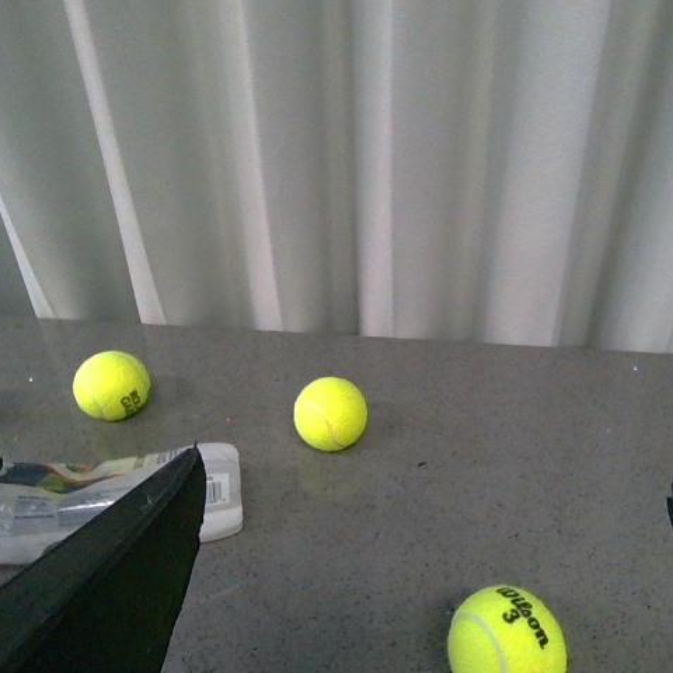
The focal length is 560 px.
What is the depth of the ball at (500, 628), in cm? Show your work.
Physical span ~ 6.2 cm
Edges: (450, 628), (560, 628)
Span in the image = 560 - 450 = 110 px
Depth = focal length * physical span / span in the image = 560 * 6.2 / 110 = 31.6 cm
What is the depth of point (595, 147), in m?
0.585
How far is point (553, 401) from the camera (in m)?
0.601
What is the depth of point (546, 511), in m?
0.463
